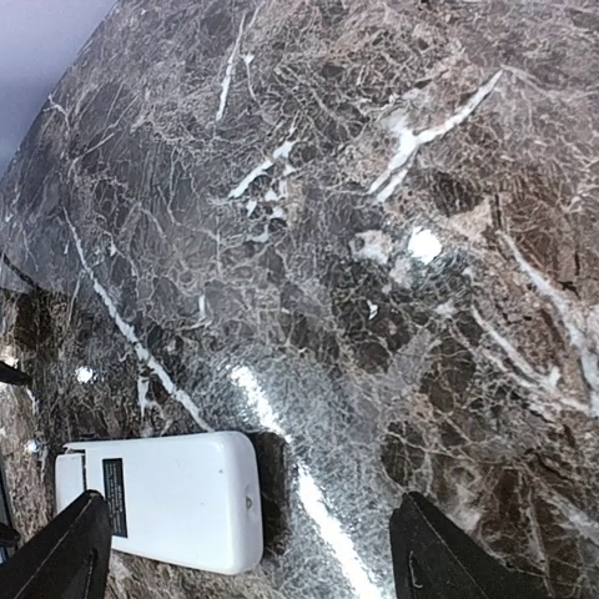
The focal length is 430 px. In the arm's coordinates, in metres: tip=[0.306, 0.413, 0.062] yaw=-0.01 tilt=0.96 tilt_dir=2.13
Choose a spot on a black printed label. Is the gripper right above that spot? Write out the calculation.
Black printed label: at (111, 467)
Where the gripper would land: (343, 492)
Gap right in the picture ≈ -0.107 m
Gap up in the picture ≈ 0.003 m
Picture right, in the arm's axes = (cos(yaw), sin(yaw)) = (cos(-0.01), sin(-0.01)) = (1.000, -0.010)
Picture up, in the arm's axes = (-sin(yaw), cos(yaw)) = (0.010, 1.000)
Move = gap right × picture right + gap up × picture up = -0.107 × (1.000, -0.010) + 0.003 × (0.010, 1.000) = (-0.107, 0.004) m
Goal = tip + move = (0.306, 0.413) + (-0.107, 0.004) = (0.199, 0.417) m
Length of the move = √((-0.107)² + 0.004²) = 0.107 m
Lined up (within 0.02 m)? 0.107 ≥ 0.02, so no
